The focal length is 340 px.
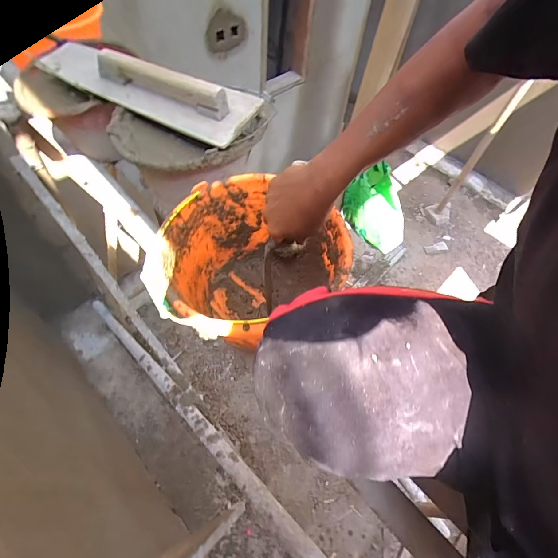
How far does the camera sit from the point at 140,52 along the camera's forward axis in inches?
83.01

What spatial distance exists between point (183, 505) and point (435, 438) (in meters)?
2.093

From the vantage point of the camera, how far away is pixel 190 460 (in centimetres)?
203.9

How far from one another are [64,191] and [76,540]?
1.331 metres

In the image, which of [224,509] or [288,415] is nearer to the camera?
[288,415]

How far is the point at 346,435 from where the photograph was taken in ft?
0.645

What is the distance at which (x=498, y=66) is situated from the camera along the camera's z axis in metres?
0.292

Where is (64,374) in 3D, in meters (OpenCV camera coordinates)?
(-1.265, 0.562, 2.020)

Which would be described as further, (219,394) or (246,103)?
(219,394)

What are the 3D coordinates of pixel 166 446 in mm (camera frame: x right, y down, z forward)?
(-681, 1015, 2071)

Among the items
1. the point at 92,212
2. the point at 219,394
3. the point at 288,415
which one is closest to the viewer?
the point at 288,415

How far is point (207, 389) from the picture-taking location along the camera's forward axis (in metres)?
2.343

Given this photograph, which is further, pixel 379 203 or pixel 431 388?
pixel 379 203

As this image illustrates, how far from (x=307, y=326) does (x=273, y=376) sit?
0.039m

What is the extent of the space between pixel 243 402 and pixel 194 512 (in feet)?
2.091

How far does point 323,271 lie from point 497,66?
0.382 meters

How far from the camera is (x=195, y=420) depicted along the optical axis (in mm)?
1178

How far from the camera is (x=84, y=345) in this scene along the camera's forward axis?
236.8cm

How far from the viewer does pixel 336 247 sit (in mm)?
552

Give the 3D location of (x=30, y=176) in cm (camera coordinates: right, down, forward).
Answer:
(-90.3, -37.4, 124.3)

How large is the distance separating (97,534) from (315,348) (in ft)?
3.361

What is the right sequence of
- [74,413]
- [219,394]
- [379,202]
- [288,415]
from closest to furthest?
[288,415] < [379,202] < [74,413] < [219,394]

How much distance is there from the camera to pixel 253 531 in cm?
189.5
